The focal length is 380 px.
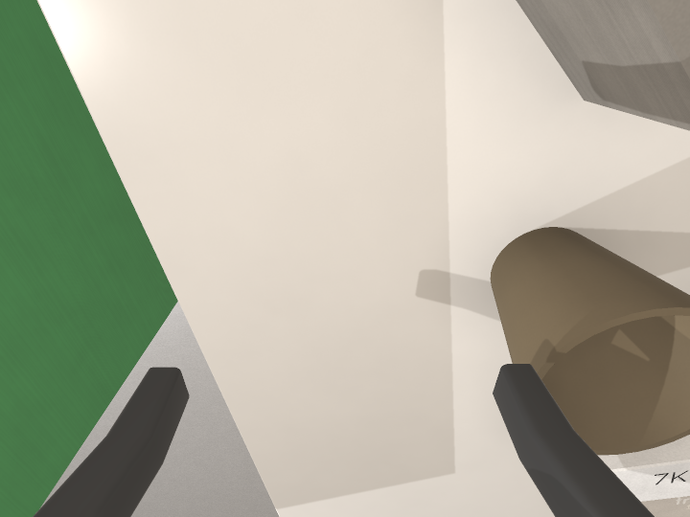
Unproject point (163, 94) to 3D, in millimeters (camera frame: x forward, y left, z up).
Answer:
(161, 77, 69)

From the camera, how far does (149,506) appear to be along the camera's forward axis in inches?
79.67

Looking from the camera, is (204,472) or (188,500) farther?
(188,500)

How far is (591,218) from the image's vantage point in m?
0.18

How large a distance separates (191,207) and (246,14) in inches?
3.47

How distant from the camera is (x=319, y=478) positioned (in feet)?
0.99

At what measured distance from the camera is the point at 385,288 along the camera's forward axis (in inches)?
8.22

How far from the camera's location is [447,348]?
0.23 metres

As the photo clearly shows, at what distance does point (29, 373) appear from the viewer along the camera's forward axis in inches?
17.73

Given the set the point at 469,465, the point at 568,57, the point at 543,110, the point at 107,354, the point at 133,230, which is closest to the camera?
the point at 568,57

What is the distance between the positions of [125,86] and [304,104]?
0.07m

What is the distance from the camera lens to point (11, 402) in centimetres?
42.5

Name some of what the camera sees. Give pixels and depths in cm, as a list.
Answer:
- cup (612,368): 17.2 cm

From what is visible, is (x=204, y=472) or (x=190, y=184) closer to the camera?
(x=190, y=184)

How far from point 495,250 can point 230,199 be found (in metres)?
0.14

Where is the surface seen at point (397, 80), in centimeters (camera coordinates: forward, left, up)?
(15.6, -2.1, 7.3)

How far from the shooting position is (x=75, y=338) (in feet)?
1.71

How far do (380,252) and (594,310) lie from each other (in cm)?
9.8
